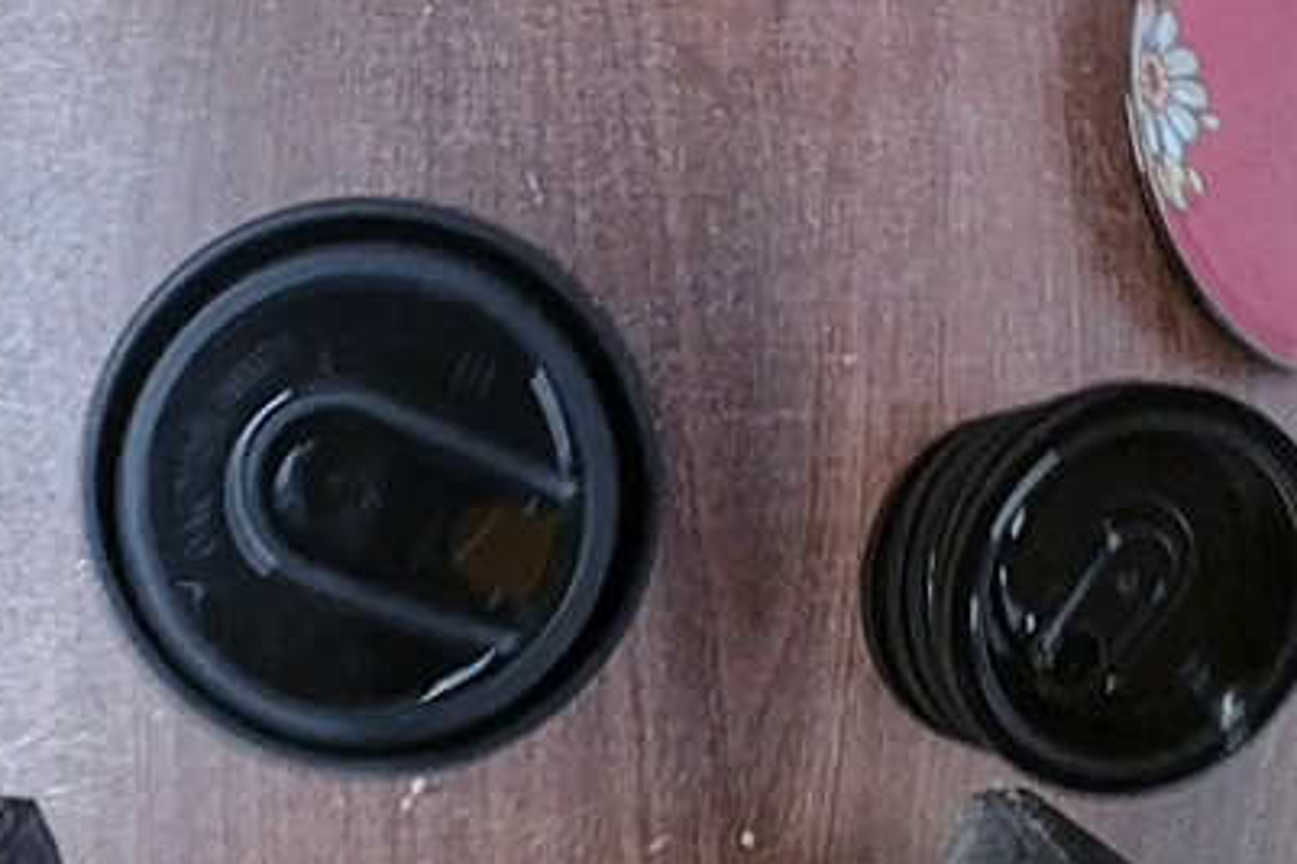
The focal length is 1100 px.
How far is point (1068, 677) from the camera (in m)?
0.206
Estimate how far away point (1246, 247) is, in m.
0.282
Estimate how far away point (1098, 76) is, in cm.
29.3
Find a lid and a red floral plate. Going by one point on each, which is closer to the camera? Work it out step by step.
Lid: pixel (373, 461), depth ≈ 15.1 cm
Red floral plate: pixel (1285, 98), depth ≈ 29.0 cm
Compare the depths: 15.1 < 29.0
Closer: lid
